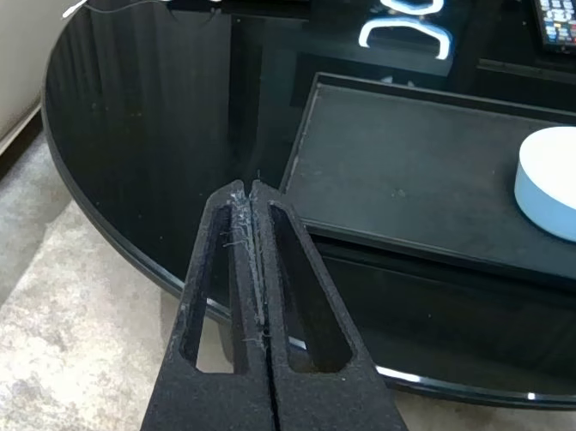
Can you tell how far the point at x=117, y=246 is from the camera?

about 0.474 m

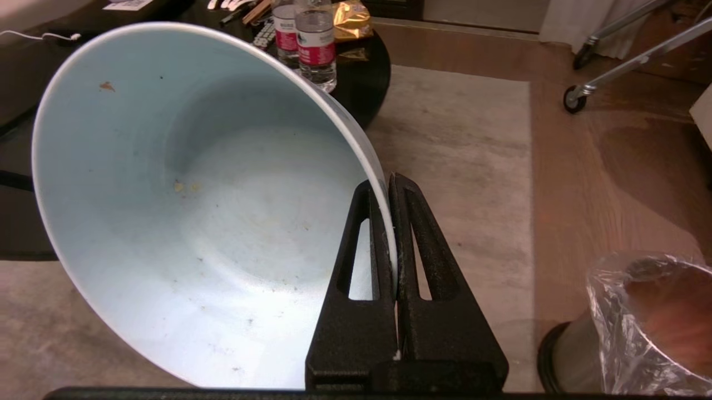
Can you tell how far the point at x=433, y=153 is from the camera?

about 1.232 m

